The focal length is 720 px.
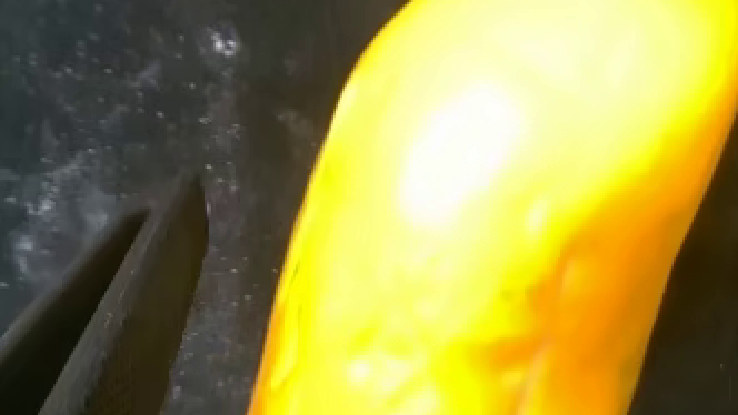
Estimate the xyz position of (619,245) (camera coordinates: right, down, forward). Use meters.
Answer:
(0.032, 0.005, 0.089)

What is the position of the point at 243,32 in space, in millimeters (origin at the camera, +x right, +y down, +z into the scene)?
(-22, -31, 132)

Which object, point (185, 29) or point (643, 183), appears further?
point (185, 29)

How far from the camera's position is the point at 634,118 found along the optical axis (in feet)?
0.282

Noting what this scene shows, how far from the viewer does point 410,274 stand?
89 millimetres

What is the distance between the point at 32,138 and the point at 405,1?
7.6cm

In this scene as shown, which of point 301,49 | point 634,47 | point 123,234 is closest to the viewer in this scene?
point 634,47

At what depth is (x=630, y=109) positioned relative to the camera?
0.281 feet

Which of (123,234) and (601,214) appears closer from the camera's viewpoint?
(601,214)

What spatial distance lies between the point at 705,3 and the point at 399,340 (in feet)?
0.187

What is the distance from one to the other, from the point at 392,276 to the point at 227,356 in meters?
0.071

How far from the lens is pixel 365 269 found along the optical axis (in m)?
0.092

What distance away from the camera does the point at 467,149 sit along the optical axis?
0.086 meters

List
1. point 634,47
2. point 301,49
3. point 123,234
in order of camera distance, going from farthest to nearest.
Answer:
point 301,49 → point 123,234 → point 634,47

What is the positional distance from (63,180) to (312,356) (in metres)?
0.075

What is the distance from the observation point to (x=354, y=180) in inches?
3.73

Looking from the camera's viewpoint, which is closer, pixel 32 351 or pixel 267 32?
pixel 32 351

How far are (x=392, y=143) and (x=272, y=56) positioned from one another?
0.050m

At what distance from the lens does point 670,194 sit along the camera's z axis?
0.090m

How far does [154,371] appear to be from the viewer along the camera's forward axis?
0.105 metres

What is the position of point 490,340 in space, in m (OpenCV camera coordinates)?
(0.015, 0.016, 0.088)

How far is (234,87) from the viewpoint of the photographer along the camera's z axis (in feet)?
0.443
